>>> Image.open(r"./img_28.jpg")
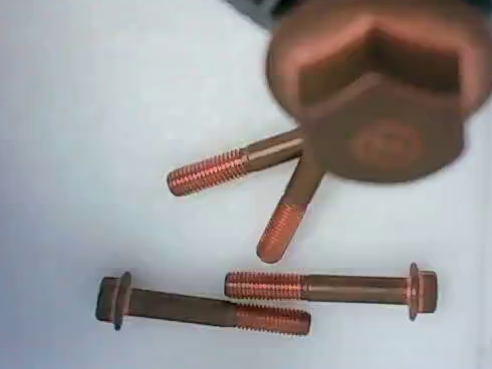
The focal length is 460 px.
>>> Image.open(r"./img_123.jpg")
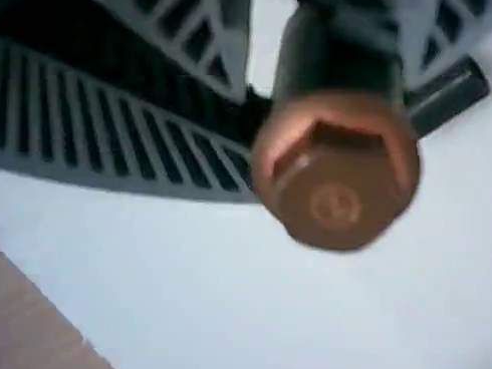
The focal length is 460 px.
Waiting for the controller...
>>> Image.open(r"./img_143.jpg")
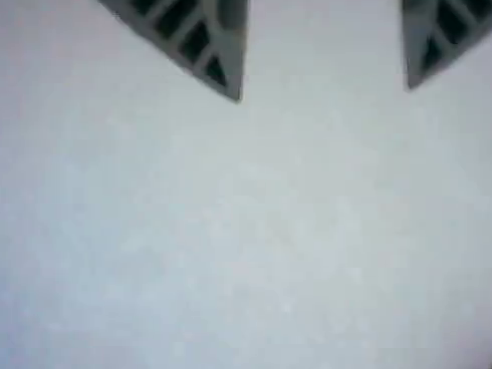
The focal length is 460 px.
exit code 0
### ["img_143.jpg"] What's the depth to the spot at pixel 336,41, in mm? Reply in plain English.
The photo places the spot at pixel 336,41 at a depth of 159 mm.

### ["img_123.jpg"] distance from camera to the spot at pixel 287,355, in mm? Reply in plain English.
Seen from the camera, the spot at pixel 287,355 lies at a depth of 307 mm.

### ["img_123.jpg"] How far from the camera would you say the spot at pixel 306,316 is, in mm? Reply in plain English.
The camera is separated from the spot at pixel 306,316 by 316 mm.

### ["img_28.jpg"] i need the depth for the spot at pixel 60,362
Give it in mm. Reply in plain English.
The photo places the spot at pixel 60,362 at a depth of 283 mm.

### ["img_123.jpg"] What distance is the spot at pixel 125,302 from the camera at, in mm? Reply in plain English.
The z-distance from the camera to the spot at pixel 125,302 is 297 mm.

